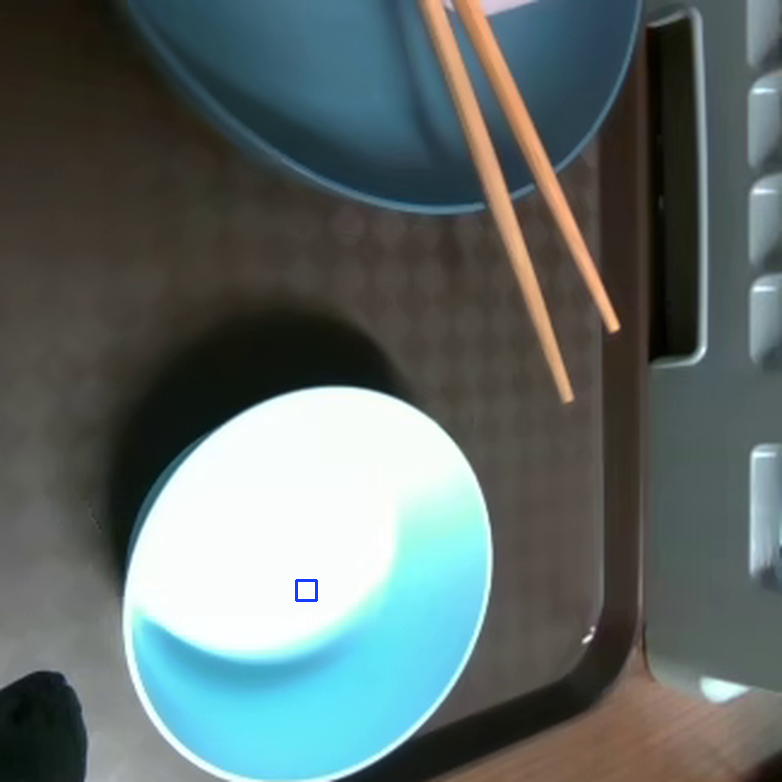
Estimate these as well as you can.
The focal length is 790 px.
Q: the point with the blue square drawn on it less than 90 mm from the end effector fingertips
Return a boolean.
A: false
